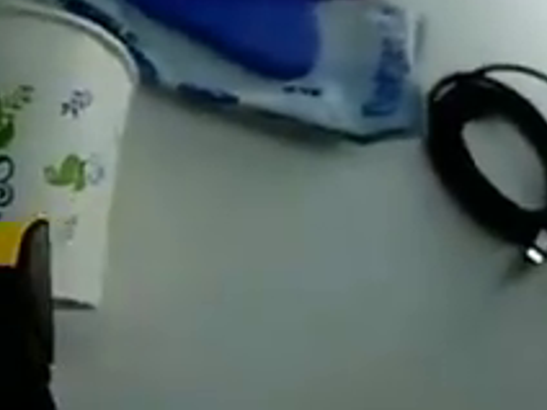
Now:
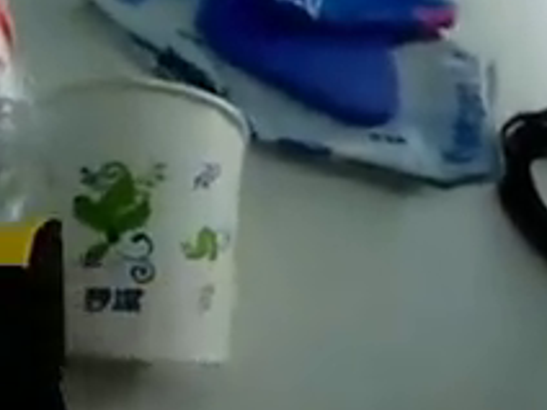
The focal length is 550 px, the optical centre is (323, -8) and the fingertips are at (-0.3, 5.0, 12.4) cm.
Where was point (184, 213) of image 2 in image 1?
[49, 138]
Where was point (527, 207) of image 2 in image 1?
[458, 168]
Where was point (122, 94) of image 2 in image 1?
out of view
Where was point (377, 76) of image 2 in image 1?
[297, 28]
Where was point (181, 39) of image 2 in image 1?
out of view
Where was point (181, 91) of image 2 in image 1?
[60, 17]
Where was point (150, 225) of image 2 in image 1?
[13, 147]
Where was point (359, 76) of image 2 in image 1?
[277, 28]
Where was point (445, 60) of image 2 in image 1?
[372, 16]
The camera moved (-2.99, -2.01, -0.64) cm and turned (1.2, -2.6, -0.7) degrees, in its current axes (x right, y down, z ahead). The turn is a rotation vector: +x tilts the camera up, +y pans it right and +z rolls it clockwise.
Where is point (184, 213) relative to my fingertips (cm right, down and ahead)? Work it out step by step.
In image 1: (49, 138)
Lens distortion: too large to triangulate
Depth ≈ 14.0 cm
Right of the camera ≈ -3.9 cm
Down from the camera ≈ 6.1 cm
Offset = (right, down, depth) − fingertips = (-3.9, 6.1, 14.0) − (-0.3, 5.0, 12.4) = (-3.6, 1.1, 1.6) cm
Is that point where the fingertips would close? no
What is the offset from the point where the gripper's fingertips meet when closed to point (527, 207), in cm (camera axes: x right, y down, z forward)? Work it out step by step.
In image 1: (458, 168)
Lens distortion: too large to triangulate
Depth ≈ 25.9 cm
Right of the camera ≈ 10.7 cm
Down from the camera ≈ 11.3 cm
Offset = (right, down, depth) − fingertips = (10.7, 11.3, 25.9) − (-0.3, 5.0, 12.4) = (11.0, 6.3, 13.5) cm
Is that point where the fingertips would close? no
